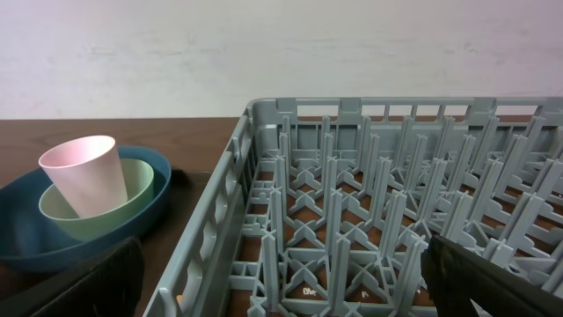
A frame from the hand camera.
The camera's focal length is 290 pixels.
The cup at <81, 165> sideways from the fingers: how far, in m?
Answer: Left 0.205 m
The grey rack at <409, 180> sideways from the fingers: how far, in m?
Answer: Right 0.163 m
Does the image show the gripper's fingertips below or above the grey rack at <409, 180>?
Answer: Below
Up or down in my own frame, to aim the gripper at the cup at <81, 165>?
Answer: Down
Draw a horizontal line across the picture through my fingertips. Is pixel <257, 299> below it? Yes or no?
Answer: Yes
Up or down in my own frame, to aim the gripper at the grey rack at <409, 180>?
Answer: Down
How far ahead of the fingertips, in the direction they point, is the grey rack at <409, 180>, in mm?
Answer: 245 mm
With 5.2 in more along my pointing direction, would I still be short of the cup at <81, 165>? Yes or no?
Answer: Yes
